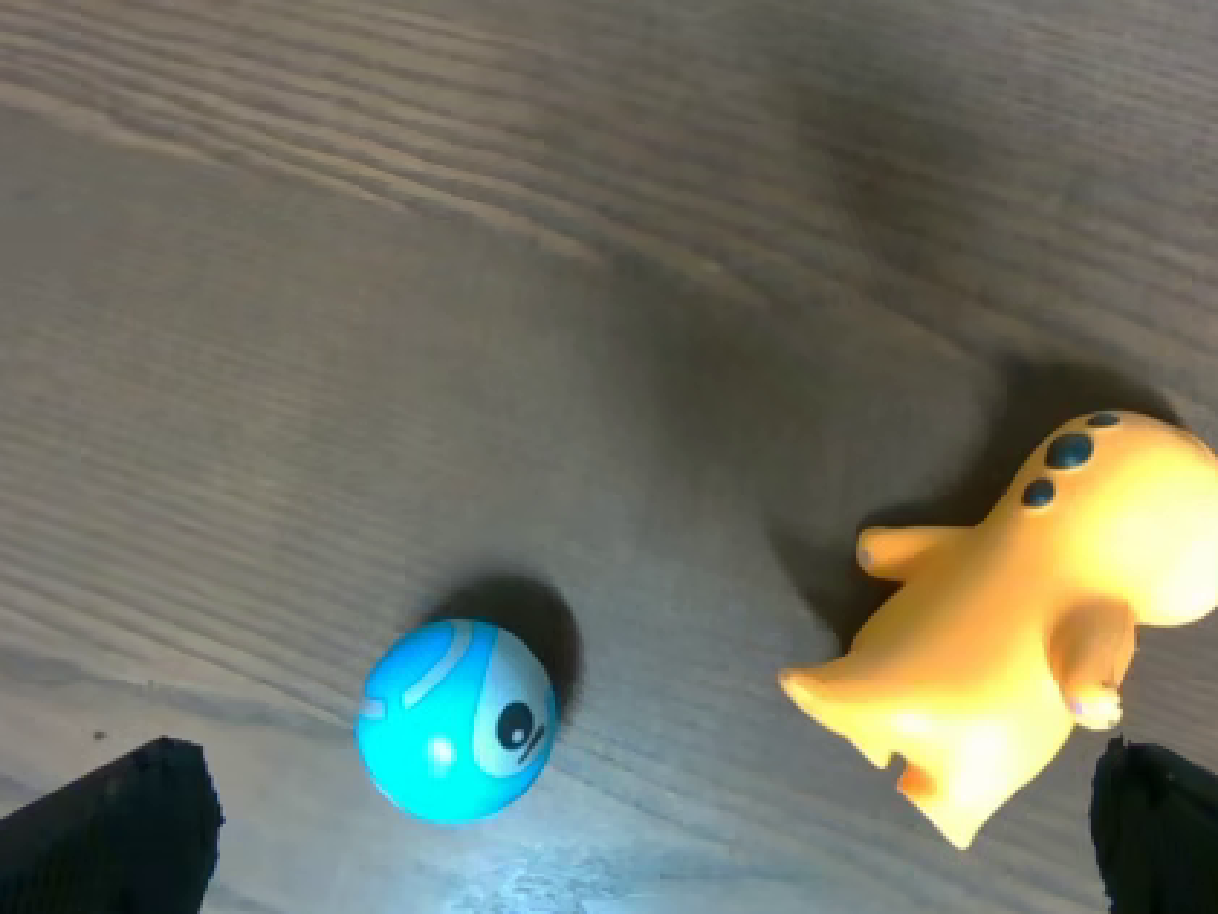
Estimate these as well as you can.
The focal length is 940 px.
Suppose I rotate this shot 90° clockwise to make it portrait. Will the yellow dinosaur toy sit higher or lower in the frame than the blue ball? lower
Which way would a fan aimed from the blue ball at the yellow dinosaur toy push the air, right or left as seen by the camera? right
